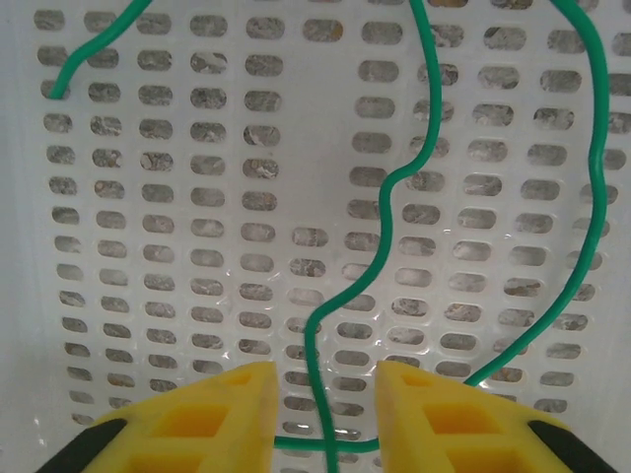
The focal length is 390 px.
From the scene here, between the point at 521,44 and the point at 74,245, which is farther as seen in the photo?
the point at 74,245

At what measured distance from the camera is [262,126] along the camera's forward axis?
0.359 feet

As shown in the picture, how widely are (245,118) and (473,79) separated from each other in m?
0.063

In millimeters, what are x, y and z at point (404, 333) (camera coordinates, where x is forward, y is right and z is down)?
(118, 26, 30)

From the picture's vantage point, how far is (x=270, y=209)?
11.5cm

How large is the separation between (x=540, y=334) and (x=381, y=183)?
66 millimetres

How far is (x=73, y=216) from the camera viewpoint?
4.81 inches

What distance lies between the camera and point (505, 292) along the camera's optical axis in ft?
0.368

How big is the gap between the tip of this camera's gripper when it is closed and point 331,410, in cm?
4.1

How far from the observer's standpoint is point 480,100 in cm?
10.2

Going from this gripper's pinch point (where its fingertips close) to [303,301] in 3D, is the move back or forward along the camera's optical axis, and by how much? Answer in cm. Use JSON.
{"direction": "forward", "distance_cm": 2.7}

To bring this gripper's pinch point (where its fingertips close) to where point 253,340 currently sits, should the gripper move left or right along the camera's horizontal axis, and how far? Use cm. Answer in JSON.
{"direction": "left", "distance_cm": 2.3}

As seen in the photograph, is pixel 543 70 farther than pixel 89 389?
No

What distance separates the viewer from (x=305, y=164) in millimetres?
110

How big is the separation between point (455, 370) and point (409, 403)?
2.27 inches

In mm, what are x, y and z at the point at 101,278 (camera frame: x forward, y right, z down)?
(126, -72, 14)

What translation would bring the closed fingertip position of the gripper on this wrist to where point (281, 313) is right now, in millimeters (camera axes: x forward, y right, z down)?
(29, -13, -11)

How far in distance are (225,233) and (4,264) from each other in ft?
0.237

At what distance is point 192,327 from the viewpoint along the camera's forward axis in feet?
0.414

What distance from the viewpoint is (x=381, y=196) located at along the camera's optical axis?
110 mm

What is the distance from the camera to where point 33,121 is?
0.116 metres

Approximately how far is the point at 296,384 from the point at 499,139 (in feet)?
0.316

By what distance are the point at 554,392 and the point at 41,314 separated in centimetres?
16.8

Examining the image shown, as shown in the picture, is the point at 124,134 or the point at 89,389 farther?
the point at 89,389

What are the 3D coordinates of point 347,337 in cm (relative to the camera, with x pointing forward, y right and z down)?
(12.1, 0.8, 3.1)
